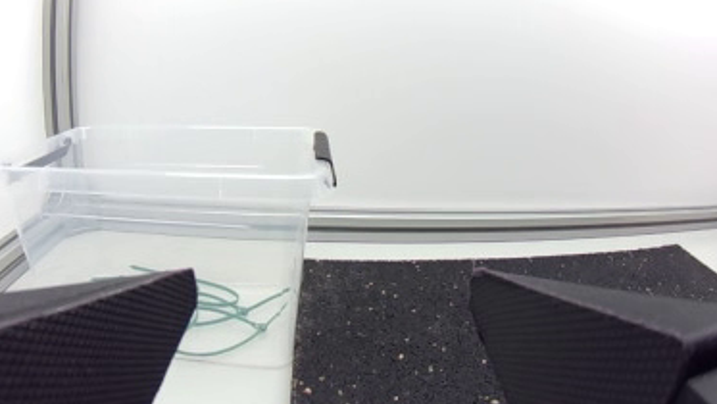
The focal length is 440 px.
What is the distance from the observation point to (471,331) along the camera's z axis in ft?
1.294

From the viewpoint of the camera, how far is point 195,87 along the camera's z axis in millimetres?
570

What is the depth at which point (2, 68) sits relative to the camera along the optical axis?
398 mm

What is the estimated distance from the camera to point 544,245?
627 millimetres

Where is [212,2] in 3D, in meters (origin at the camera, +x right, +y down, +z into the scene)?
(-0.200, -0.273, 0.532)

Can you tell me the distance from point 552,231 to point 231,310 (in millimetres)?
496

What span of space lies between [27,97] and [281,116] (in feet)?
1.227

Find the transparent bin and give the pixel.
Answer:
[168,199]

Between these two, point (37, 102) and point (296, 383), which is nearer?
point (296, 383)

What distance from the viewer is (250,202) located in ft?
0.909

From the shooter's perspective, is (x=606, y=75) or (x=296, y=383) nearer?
(x=296, y=383)

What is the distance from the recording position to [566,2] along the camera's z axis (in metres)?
0.572

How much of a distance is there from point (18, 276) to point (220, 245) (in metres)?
0.331

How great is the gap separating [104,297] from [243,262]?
0.253 m

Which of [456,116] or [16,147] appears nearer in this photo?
[16,147]

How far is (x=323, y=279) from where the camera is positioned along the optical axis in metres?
0.477

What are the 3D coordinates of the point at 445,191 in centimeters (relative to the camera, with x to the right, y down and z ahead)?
(13.1, -1.5, 65.3)

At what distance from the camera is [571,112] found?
631 millimetres
